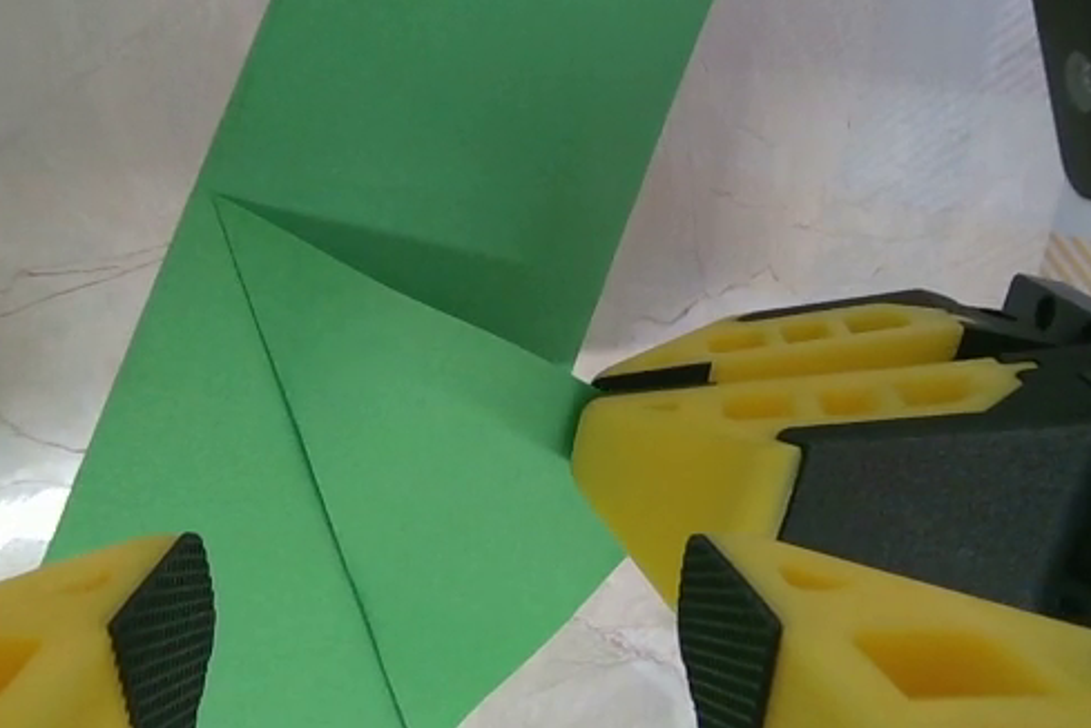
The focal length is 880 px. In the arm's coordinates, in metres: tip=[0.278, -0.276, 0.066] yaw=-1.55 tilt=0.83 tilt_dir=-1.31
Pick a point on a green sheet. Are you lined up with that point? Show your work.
Green sheet: at (346, 400)
Spot straight below the gripper: (194, 434)
Gap right in the picture ≈ 0.026 m
Gap up in the picture ≈ -0.004 m
Picture right, in the arm's axes = (cos(yaw), sin(yaw)) = (cos(-1.55), sin(-1.55)) = (0.021, -1.000)
Picture up, in the arm's axes = (-sin(yaw), cos(yaw)) = (1.000, 0.021)
Move = gap right * picture right + gap up * picture up = 0.026 * (0.021, -1.000) + (-0.004) * (1.000, 0.021) = (-0.003, -0.026) m
New position = tip + move = (0.278, -0.276) + (-0.003, -0.026) = (0.275, -0.302) m
Distance to move = sqrt((-0.003)^2 + (-0.026)^2) = 0.026 m
Lined up (within 0.02 m)? 0.026 >= 0.02, so no
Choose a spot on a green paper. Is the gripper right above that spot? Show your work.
Green paper: at (436, 425)
Spot straight below the gripper: (194, 434)
Gap right in the picture ≈ 0.044 m
Gap up in the picture ≈ -0.013 m
Picture right, in the arm's axes = (cos(yaw), sin(yaw)) = (cos(-1.55), sin(-1.55)) = (0.021, -1.000)
Picture up, in the arm's axes = (-sin(yaw), cos(yaw)) = (1.000, 0.021)
Move = gap right * picture right + gap up * picture up = 0.044 * (0.021, -1.000) + (-0.013) * (1.000, 0.021) = (-0.012, -0.044) m
New position = tip + move = (0.278, -0.276) + (-0.012, -0.044) = (0.266, -0.320) m
Distance to move = sqrt((-0.012)^2 + (-0.044)^2) = 0.046 m
Lined up (within 0.02 m)? 0.046 >= 0.02, so no
